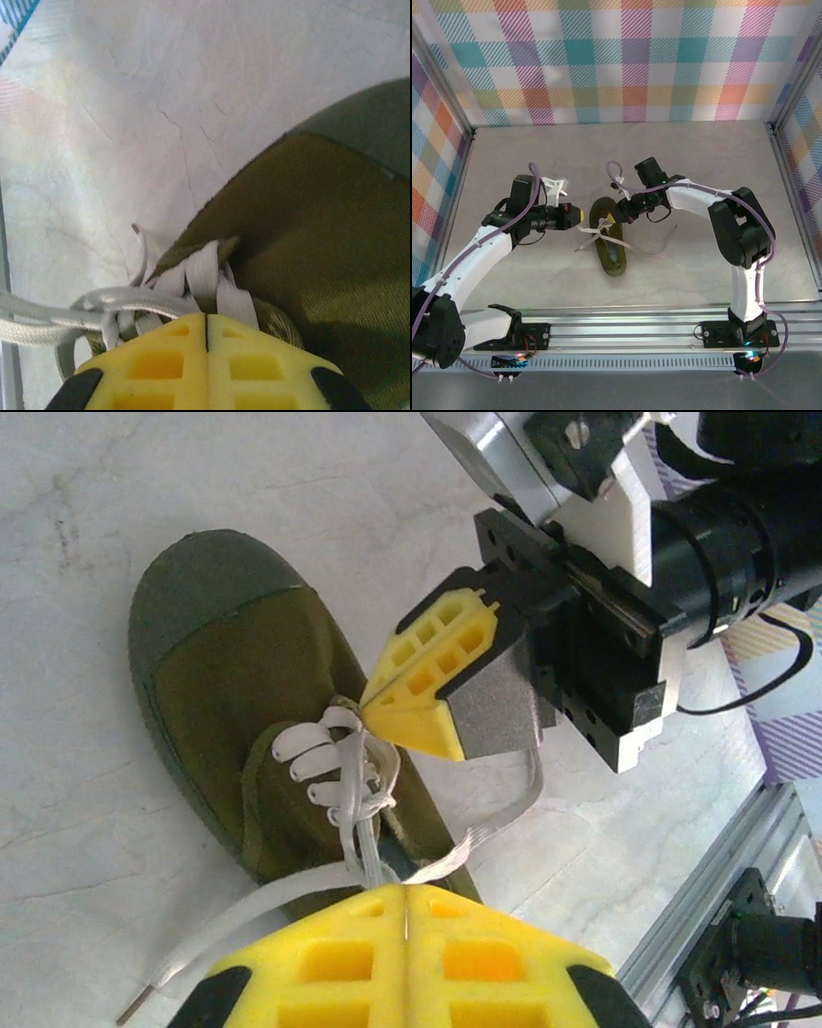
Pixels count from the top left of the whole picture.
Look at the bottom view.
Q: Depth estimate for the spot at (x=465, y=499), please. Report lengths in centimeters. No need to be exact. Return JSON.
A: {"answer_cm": 38}
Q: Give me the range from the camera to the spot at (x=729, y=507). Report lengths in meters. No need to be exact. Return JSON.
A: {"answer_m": 0.18}
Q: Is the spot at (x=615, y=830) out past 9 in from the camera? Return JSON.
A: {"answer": true}
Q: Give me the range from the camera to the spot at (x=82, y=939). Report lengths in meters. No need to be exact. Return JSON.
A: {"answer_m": 0.19}
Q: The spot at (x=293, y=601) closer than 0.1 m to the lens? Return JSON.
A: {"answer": false}
